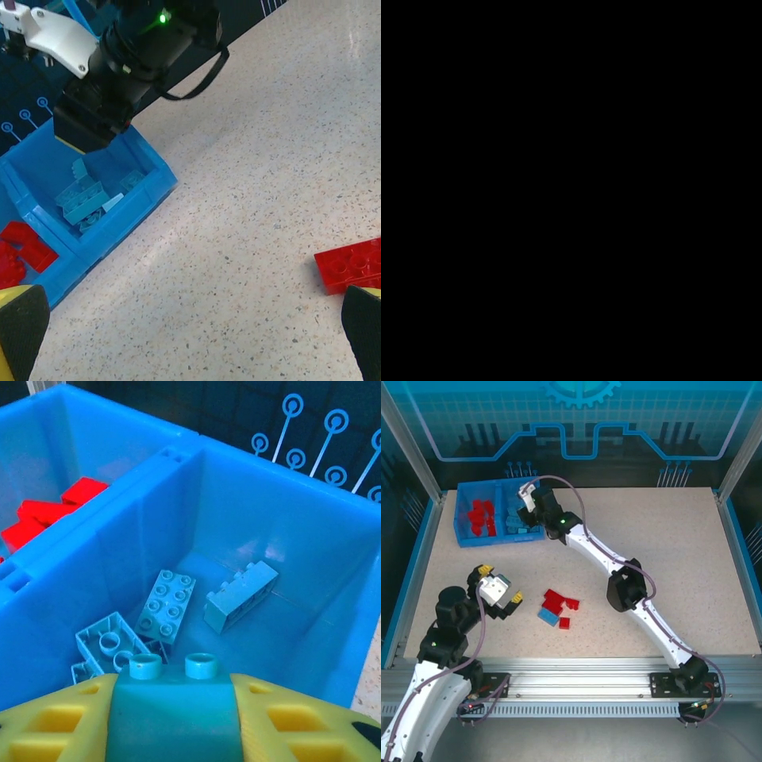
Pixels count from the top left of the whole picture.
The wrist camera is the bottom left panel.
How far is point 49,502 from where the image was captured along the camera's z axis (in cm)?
32.0

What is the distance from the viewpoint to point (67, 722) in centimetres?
6.9

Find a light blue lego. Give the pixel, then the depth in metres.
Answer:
(169,722), 0.075 metres

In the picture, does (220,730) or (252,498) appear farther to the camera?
(252,498)

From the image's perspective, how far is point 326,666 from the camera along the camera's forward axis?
0.466ft

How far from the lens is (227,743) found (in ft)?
0.241

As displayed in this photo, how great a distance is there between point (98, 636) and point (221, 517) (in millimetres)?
138

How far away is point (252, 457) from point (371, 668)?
0.189 m

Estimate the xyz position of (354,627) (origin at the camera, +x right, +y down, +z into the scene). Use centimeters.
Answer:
(7.4, 2.5, 14.4)

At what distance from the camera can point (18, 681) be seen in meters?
0.166

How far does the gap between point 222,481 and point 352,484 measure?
11.0 cm

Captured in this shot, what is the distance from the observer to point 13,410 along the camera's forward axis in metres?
0.247

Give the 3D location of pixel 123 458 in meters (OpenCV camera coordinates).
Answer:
(-0.062, -0.104, 0.283)

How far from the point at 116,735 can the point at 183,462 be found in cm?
18.4

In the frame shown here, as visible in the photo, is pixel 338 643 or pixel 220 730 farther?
pixel 338 643

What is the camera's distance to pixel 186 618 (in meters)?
0.260

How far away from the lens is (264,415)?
27.6 centimetres

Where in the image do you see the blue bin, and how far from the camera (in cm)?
(72, 551), 15.9 cm

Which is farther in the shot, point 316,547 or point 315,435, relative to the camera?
point 315,435
